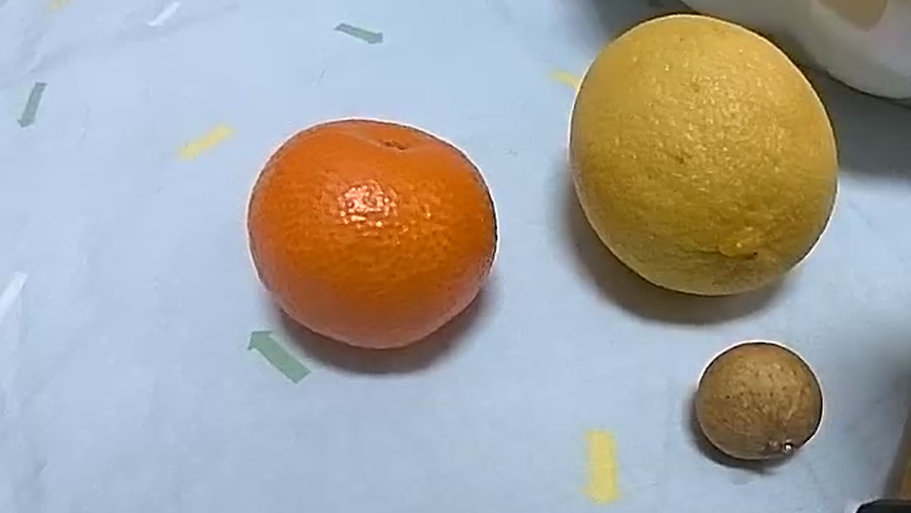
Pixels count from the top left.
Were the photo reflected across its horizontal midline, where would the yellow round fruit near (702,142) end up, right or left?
right
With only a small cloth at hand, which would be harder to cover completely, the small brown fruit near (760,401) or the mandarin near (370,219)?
the mandarin
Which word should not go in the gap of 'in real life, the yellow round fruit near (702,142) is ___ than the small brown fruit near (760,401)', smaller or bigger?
smaller
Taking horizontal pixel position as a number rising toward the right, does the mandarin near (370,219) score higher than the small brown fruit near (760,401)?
no
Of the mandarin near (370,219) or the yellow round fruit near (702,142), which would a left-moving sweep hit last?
the mandarin
